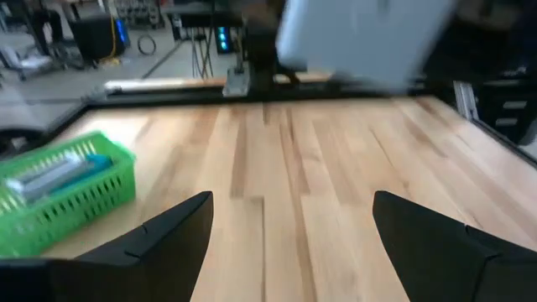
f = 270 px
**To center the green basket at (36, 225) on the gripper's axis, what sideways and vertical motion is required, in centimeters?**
23.7 centimeters to the left, 9.9 centimeters down

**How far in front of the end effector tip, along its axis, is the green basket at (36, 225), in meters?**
roughly 0.123 meters

